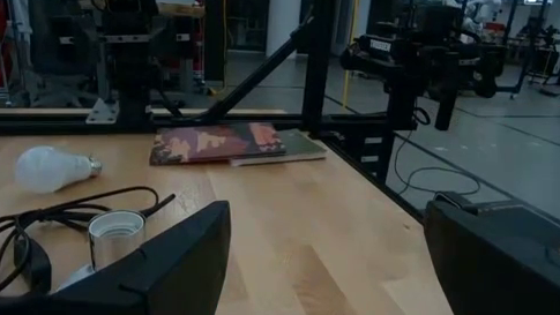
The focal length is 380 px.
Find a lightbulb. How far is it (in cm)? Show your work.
Pixel: (50, 167)
Edge pixels: (58, 150), (58, 189)
Size in the image = 189 - 150 = 39 px
Real size ≈ 4.9 cm
Distance from the camera = focal length · real size / size in the image = 380 · 4.9 / 39 = 47.7 cm
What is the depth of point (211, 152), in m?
0.593
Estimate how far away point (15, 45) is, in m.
3.193
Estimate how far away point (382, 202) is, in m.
0.529
